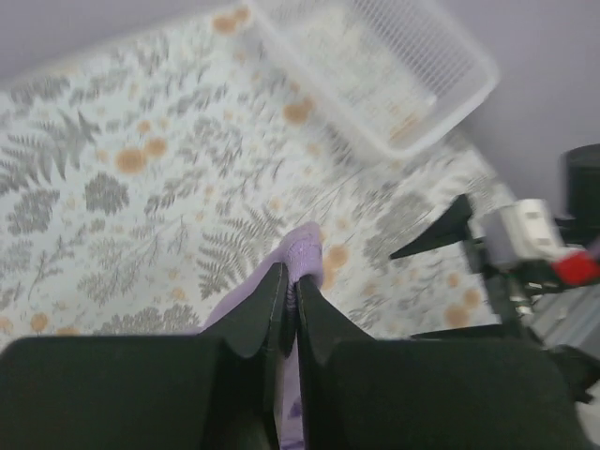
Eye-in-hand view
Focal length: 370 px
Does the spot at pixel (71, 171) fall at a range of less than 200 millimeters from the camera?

No

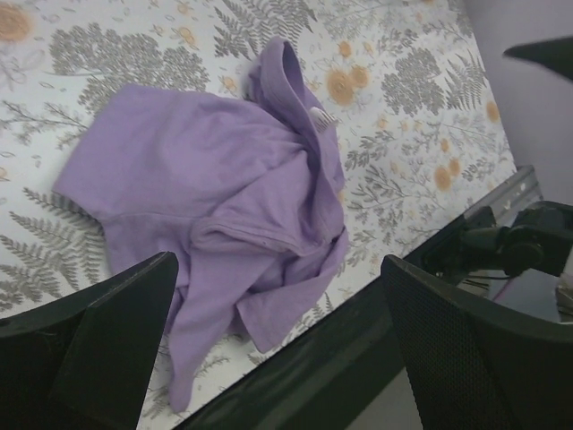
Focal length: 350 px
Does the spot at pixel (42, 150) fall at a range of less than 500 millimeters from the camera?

Yes

